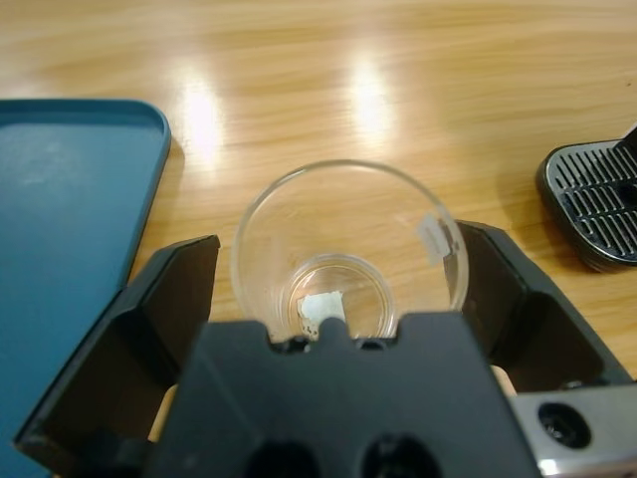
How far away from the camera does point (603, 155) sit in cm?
18.6

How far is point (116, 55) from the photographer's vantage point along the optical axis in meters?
0.25

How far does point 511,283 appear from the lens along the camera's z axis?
0.08 m

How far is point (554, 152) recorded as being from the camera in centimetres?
18.6

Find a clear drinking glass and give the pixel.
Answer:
[348, 255]

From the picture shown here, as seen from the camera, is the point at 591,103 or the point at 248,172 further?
the point at 591,103

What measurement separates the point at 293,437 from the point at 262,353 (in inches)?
0.64

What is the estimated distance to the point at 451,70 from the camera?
0.25 metres

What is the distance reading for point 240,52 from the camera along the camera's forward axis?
0.25 meters

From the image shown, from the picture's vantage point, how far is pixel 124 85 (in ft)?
0.76

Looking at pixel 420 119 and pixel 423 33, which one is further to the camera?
pixel 423 33

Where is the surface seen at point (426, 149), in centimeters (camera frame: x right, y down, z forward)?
(7.4, -7.8, 21.4)

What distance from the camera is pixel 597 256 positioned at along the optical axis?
16.1 centimetres

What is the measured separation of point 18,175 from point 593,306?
0.37 metres

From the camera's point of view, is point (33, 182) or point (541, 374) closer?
point (541, 374)

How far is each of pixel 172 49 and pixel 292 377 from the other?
0.31 meters

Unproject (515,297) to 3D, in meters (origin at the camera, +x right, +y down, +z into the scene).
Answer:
(0.050, 0.010, 0.078)

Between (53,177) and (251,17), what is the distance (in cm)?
22.1
